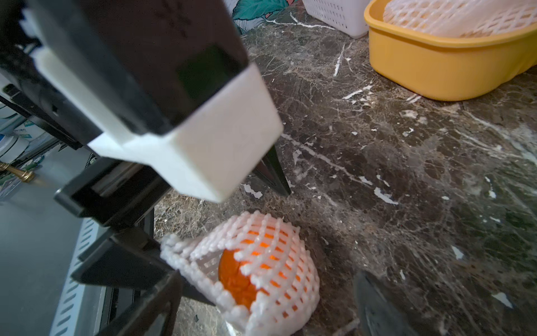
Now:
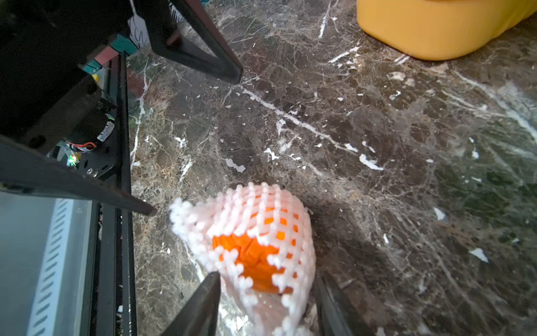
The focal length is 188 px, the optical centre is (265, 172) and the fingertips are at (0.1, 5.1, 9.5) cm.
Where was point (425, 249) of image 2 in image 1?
[444, 289]
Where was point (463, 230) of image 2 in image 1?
[483, 271]
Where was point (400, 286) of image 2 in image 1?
[420, 327]
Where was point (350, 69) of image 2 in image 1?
[363, 105]
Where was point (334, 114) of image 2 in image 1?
[349, 148]
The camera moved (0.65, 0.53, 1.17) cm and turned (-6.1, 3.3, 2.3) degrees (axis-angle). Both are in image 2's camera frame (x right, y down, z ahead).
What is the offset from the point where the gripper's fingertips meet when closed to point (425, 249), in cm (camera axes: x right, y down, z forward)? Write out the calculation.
In image 1: (444, 289)
Lens distortion: small
Corrected for the turn = (444, 289) rotated by (6.1, -3.3, -2.3) degrees = (419, 252)
Shift in x = 419 - 425 = -6 px, too small to triangulate
Depth by eye ≈ 12.8 cm
Right of the camera ≈ 10.9 cm
Down from the camera ≈ 4.9 cm
From the fingertips = (right, down, depth) - fingertips = (10.9, 4.9, 12.8) - (0.1, 5.1, 9.5) = (10.8, -0.2, 3.3) cm
Between the fingers? no
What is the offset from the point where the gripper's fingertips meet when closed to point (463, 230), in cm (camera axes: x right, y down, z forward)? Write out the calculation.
In image 1: (483, 271)
Lens distortion: small
Corrected for the turn = (483, 271) rotated by (6.1, -3.3, -2.3) degrees = (454, 234)
Shift in x = 454 - 463 = -9 px, too small to triangulate
Depth by eye ≈ 12.6 cm
Right of the camera ≈ 13.3 cm
Down from the camera ≈ 3.6 cm
From the fingertips = (right, down, depth) - fingertips = (13.3, 3.6, 12.6) - (0.1, 5.1, 9.5) = (13.2, -1.5, 3.1) cm
Between the fingers? no
